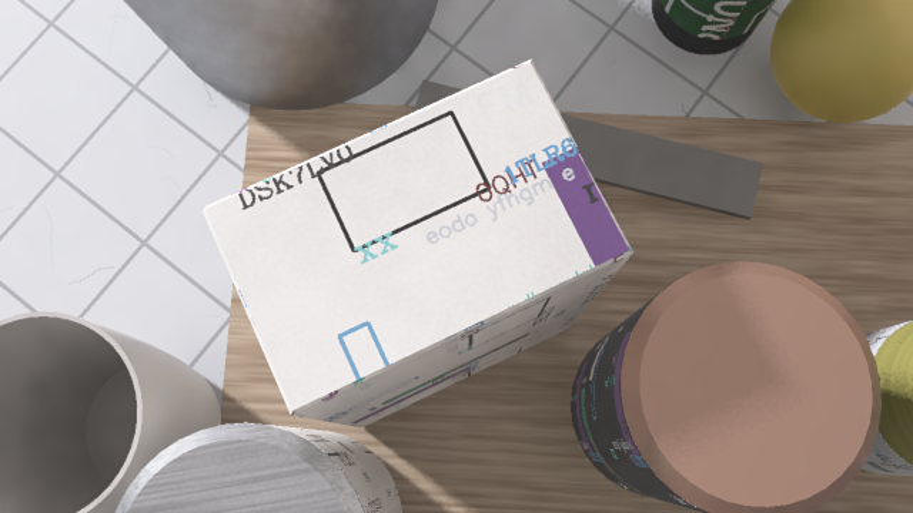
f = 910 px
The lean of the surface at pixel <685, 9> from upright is 0 degrees.
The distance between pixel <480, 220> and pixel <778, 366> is 8.5 centimetres.
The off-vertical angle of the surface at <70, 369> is 3 degrees.
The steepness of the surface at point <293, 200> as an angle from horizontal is 0 degrees.
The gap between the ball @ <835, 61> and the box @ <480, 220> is 11.2 centimetres.
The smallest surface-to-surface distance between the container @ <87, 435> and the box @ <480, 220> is 4.2 centimetres.
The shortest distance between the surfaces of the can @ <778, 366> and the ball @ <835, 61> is 9.1 centimetres.
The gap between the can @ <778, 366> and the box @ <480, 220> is 1.2 centimetres.
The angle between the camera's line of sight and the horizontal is 78 degrees.
